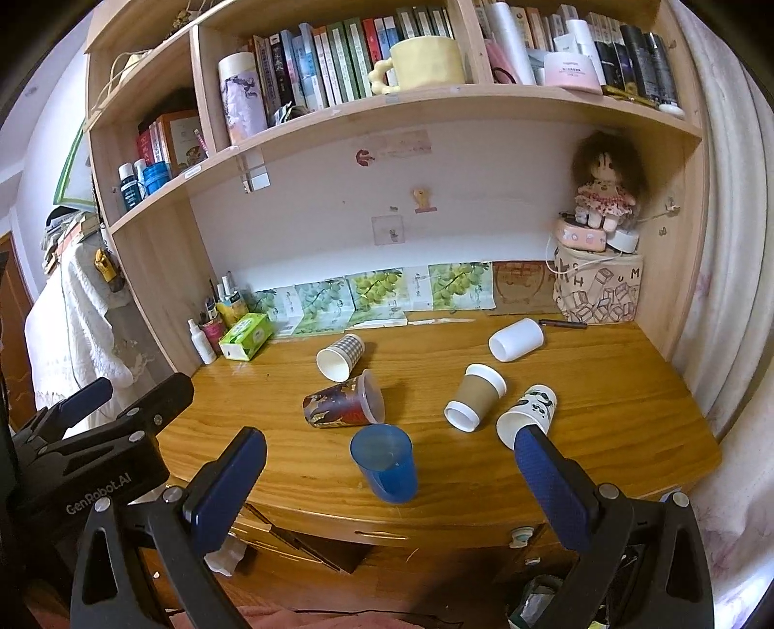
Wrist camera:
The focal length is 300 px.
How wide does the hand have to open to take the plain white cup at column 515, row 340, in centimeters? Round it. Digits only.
6
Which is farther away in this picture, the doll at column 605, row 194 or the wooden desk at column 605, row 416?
doll
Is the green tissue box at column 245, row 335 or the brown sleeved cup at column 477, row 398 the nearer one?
brown sleeved cup
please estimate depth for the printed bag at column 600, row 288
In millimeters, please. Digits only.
508
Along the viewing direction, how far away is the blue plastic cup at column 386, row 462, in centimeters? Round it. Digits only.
29
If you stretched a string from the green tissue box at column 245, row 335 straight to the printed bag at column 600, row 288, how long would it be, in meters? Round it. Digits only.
0.81
